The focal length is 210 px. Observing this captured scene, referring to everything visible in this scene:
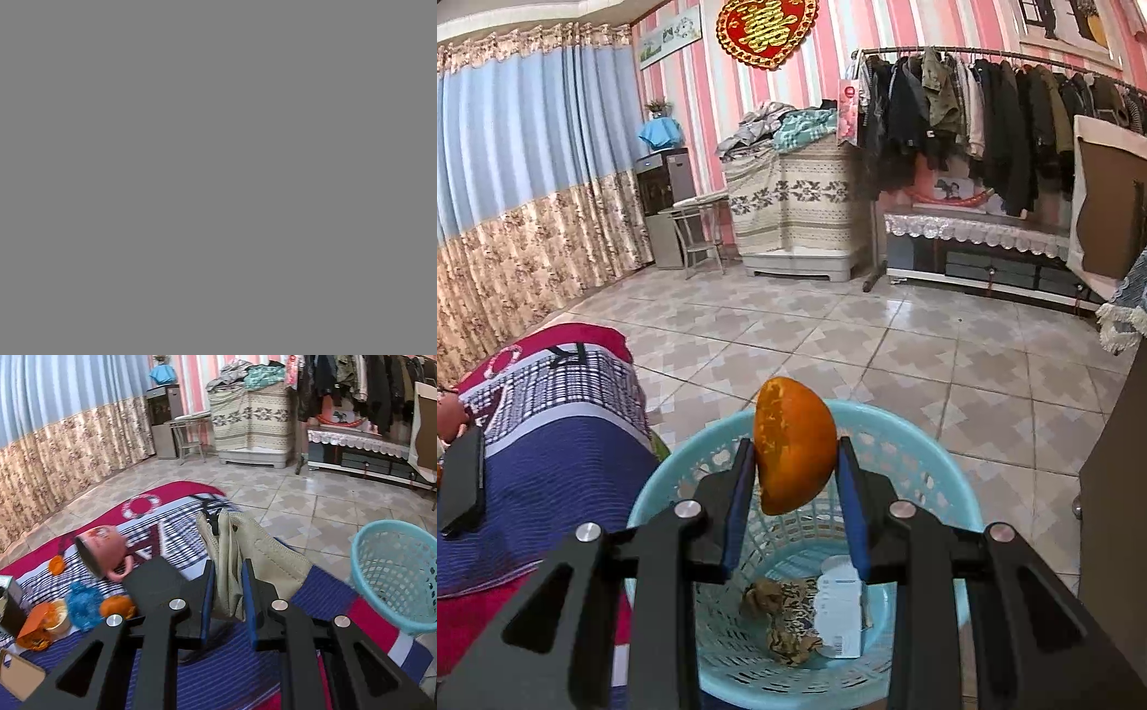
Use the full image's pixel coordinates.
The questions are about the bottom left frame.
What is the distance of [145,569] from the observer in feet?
0.90

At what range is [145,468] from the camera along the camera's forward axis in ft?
7.93

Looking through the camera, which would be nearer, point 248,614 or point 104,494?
point 248,614

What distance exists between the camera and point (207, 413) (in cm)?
191.7

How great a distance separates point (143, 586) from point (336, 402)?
1.95 metres

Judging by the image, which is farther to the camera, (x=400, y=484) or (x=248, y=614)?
(x=400, y=484)

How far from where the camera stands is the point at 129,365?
1.84m

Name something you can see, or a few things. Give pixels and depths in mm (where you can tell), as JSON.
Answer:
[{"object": "black flat case", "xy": [158, 587], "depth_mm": 250}, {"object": "striped blanket", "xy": [235, 676], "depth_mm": 166}, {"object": "phone case", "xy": [18, 673]}, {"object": "small box", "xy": [2, 600]}, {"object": "basket", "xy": [404, 577]}, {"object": "blue scrunched ball", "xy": [83, 603], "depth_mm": 211}]

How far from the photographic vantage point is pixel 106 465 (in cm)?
221.6

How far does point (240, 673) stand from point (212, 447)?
2508 millimetres

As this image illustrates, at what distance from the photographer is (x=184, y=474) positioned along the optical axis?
2.02 meters

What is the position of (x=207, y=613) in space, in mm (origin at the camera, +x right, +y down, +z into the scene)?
(-4, 32, 77)

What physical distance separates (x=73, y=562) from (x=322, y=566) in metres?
0.94

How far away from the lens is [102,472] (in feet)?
7.22

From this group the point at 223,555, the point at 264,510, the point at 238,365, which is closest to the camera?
the point at 223,555

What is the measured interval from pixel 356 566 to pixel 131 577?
0.32 metres

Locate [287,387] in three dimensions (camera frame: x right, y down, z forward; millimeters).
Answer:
(563, -1196, 1320)

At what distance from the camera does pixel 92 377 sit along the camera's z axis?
1542mm
